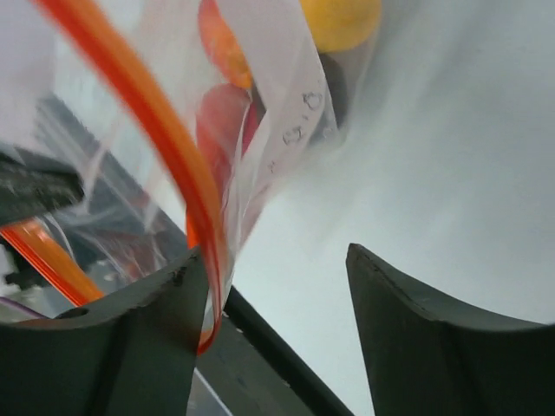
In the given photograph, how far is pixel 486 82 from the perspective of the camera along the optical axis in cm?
20.9

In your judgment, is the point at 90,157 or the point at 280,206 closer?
the point at 280,206

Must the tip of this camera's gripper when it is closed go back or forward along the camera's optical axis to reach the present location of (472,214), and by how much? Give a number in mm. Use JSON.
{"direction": "forward", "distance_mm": 80}

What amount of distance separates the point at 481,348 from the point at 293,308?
30.9cm

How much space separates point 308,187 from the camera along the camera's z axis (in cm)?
30.4

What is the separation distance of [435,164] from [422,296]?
6.92 inches

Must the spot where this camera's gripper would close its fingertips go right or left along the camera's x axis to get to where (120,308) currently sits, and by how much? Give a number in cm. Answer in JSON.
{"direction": "left", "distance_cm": 3.5}

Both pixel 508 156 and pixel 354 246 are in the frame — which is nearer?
pixel 354 246

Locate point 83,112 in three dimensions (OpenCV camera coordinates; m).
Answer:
(-0.300, -0.145, 0.516)

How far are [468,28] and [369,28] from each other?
0.06 meters

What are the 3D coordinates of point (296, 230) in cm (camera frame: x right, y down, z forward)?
(1.5, 2.2, 32.4)

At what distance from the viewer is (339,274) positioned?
305 mm

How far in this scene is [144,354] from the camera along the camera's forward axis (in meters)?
0.08

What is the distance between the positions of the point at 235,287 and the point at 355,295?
280mm

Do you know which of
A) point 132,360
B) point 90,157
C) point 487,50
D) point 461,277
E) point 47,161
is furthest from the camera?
point 90,157

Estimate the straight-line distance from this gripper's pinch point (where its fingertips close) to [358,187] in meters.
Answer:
0.14

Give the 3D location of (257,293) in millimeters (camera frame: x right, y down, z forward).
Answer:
(-24, 95, 374)

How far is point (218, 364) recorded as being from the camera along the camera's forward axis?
433mm

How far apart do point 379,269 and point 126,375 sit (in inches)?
2.99

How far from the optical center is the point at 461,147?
0.23m

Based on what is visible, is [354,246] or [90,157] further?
[90,157]

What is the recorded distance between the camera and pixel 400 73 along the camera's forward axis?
23.7 cm

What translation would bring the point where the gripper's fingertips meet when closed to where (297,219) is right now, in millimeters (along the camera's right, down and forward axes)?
(17, -5, 171)

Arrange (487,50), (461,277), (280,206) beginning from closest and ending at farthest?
(487,50) → (461,277) → (280,206)

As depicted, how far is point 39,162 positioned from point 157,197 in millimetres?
323

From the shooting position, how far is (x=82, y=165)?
0.55 metres

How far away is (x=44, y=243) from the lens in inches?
5.63
